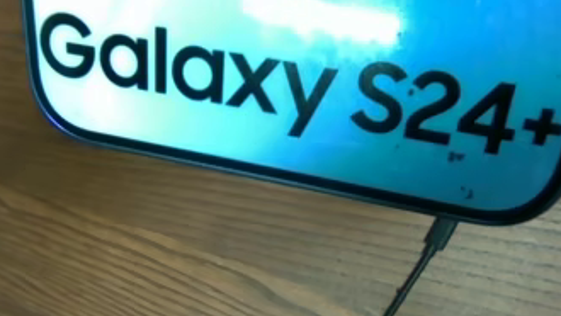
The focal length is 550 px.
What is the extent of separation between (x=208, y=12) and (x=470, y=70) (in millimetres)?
31

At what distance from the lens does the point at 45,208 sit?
37.3 centimetres

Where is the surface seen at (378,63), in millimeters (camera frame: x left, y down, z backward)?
(-11, -11, -64)

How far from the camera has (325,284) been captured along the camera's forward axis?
0.320m

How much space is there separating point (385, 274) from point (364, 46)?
268 millimetres

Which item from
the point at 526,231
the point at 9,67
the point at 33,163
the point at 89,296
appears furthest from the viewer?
the point at 9,67

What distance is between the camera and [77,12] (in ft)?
0.240

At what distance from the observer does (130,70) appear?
74 mm

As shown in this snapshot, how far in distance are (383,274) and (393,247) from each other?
0.017 meters

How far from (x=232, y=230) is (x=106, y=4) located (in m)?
0.277

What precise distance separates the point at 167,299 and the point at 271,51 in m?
0.298

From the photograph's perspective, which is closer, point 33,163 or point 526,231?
point 526,231

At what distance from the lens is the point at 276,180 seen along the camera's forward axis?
0.074 m

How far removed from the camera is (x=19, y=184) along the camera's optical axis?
1.254 feet

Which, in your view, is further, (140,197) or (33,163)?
(33,163)

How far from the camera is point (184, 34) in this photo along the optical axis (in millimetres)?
70

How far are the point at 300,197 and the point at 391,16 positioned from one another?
0.278 metres

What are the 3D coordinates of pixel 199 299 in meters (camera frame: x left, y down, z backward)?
(0.049, 0.087, -0.334)

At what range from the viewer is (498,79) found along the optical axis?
0.061m

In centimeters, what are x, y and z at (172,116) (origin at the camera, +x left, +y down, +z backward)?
(1.4, -0.5, -7.4)

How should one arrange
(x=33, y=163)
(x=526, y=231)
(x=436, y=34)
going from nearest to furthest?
(x=436, y=34) < (x=526, y=231) < (x=33, y=163)

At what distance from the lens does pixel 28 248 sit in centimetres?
36.8

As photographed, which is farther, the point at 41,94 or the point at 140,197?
the point at 140,197
